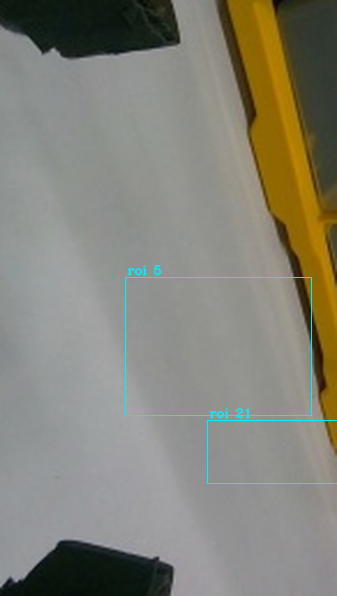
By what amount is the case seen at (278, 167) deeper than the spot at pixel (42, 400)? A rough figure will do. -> 7 cm
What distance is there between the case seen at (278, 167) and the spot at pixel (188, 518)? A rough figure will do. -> 19 cm
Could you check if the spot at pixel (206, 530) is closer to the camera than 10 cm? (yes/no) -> no
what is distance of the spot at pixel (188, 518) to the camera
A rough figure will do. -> 26 cm
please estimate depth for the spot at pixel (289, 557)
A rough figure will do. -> 34 cm
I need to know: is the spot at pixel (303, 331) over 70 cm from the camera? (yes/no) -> no
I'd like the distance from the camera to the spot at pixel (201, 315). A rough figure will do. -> 25 cm
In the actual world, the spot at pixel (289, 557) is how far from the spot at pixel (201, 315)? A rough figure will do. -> 20 cm
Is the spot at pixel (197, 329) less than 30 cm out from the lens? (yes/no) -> yes
